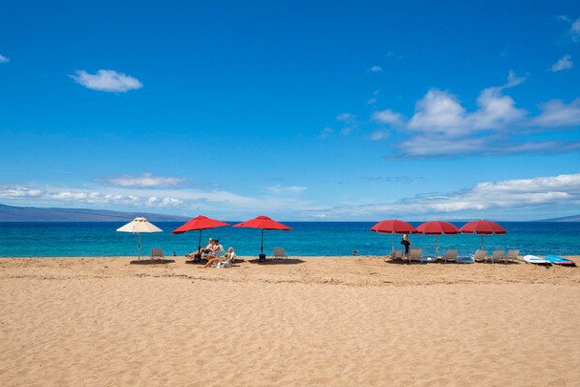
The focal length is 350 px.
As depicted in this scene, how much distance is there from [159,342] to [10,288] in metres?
7.69

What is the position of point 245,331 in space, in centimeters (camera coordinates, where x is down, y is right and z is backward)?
(296, -97, -747)

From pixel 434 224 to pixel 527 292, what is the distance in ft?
24.2

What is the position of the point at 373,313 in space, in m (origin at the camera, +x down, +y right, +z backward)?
(3.06, 2.11, -8.88)

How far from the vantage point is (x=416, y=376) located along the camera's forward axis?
5.47 meters

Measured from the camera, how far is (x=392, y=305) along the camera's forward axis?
9713 mm

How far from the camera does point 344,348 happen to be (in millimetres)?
6621

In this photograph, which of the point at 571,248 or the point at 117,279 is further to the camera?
the point at 571,248

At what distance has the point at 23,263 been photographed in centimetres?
1756

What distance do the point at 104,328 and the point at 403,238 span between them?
52.1 ft

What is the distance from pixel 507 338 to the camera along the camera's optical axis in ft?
23.2

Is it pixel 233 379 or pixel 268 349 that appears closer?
pixel 233 379

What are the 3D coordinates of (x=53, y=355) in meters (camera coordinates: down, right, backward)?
(2.83, -4.11, -6.04)

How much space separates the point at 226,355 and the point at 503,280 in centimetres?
1227

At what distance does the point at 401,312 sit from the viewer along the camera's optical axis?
894 cm

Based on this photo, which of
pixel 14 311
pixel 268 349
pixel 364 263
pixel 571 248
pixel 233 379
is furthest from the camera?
pixel 571 248

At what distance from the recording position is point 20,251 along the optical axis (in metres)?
30.3

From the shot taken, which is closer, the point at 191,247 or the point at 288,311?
the point at 288,311

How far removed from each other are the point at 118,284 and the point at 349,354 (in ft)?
29.5

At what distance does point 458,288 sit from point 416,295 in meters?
2.24

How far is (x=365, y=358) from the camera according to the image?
613cm

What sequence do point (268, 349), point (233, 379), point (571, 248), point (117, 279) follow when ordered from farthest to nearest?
point (571, 248) > point (117, 279) > point (268, 349) > point (233, 379)

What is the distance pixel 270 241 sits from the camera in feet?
167
